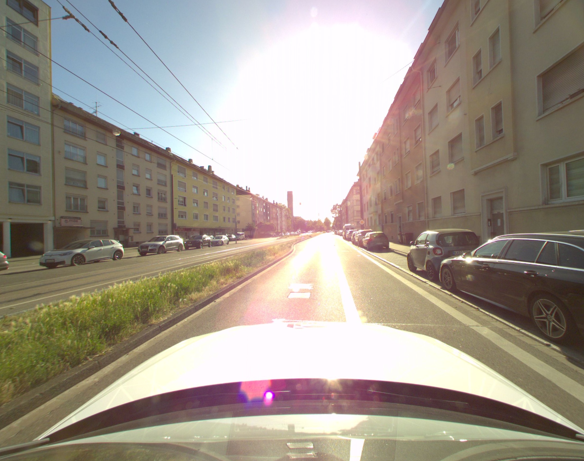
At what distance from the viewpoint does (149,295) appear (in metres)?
5.06

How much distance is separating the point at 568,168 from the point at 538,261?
23.2ft

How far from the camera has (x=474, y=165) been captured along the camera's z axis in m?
12.0

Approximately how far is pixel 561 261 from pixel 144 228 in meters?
43.3

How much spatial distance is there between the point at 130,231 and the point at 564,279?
137 feet

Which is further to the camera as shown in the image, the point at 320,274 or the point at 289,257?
the point at 289,257

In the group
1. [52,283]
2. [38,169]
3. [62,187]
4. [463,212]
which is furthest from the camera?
[62,187]

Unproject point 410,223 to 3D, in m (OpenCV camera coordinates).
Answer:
(11.02, -0.63, 22.31)

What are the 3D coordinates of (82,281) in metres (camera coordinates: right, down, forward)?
(-7.59, 1.82, 9.41)

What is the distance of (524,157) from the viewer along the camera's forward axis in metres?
9.00

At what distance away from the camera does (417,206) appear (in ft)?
67.4

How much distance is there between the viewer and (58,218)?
2660 centimetres

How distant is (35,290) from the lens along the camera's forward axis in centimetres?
804

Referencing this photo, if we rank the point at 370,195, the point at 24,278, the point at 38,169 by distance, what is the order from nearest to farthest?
the point at 24,278
the point at 38,169
the point at 370,195

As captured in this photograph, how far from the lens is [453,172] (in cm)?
1432

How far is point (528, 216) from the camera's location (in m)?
8.90

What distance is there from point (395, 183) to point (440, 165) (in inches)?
422

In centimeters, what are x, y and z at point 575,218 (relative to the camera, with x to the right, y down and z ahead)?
(870, -36, 715)

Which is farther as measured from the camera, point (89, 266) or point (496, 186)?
point (89, 266)

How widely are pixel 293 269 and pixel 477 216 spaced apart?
9.93m

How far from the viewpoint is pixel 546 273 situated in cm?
332

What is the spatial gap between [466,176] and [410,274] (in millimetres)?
8094

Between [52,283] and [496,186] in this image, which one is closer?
[52,283]
